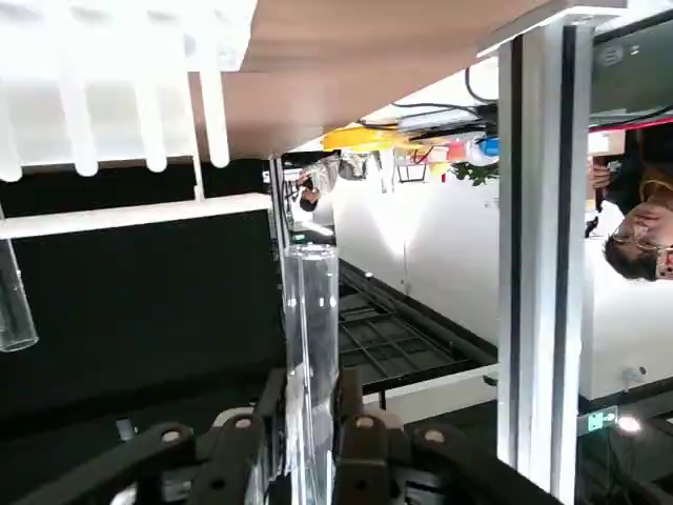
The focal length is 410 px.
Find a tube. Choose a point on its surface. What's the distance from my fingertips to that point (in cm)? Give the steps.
Where the fingertips would meet: pixel (316, 390), depth ≈ 15.6 cm
Tube: pixel (311, 265), depth ≈ 13.5 cm
Ahead = object depth - fingertip depth = 13.5 - 15.6 = -2.1 cm
Right of the fingertips ≈ -0.1 cm
Down from the fingertips ≈ -4.8 cm
Distance = √(ahead² + right² + down²) = √((-2.1)² + (-0.1)² + (-4.8)²) = 5.2 cm
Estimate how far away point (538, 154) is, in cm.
24.7
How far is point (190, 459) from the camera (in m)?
0.101
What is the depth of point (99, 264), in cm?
129.1
